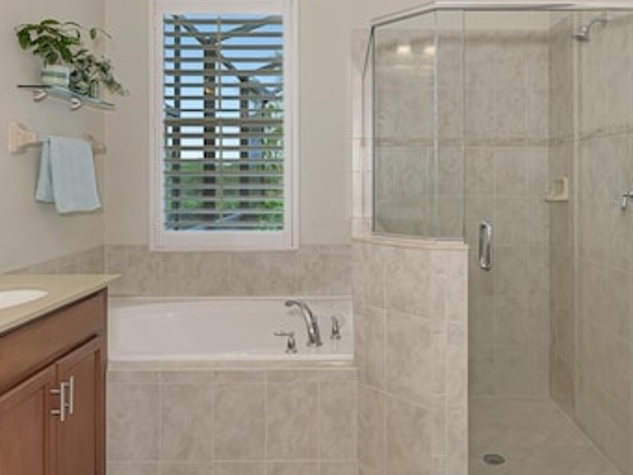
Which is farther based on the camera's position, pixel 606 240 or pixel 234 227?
pixel 234 227

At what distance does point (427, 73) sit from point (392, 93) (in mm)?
189

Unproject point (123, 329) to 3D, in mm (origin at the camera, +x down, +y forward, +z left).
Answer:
(464, 3015, 997)

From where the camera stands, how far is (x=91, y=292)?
2.03 m

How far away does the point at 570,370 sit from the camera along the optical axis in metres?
2.42

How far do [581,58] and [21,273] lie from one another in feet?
8.25

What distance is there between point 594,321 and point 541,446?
546 millimetres

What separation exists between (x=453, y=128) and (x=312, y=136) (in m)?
1.19

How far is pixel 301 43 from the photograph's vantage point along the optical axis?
3123mm

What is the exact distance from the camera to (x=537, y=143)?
231cm

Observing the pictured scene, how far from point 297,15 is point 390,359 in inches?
79.6

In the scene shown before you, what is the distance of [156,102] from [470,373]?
7.44ft

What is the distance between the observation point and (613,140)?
2118mm

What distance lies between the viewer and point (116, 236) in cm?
329

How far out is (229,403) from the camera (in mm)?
2272

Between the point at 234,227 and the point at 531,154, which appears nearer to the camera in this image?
the point at 531,154

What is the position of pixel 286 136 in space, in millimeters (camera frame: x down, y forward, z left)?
(-592, 3176, 167)

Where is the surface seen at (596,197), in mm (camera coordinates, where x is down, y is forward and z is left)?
(-166, 2198, -1144)

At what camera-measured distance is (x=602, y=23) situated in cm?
204

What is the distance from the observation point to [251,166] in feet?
10.5

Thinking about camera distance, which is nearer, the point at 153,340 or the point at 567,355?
the point at 567,355
